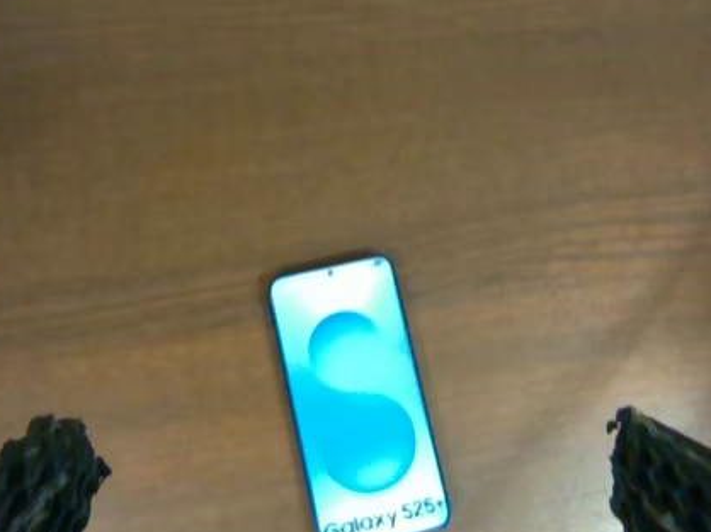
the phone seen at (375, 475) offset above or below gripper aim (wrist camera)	174 mm down
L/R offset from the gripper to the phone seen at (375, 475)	9 mm right
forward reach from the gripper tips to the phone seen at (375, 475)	150 mm
